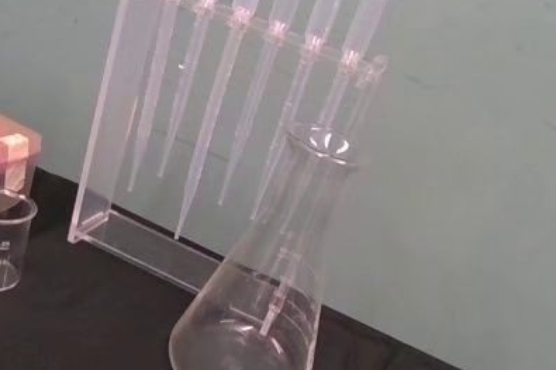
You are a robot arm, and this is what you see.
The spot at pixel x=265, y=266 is 8.2 centimetres above the table.
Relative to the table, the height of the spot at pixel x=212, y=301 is 5.1 centimetres.
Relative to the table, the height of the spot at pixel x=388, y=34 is 17.8 centimetres.
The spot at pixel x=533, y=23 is 23.4 centimetres above the table.
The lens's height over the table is 22.3 centimetres.
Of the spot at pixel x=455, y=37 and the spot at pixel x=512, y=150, the spot at pixel x=512, y=150 is lower.
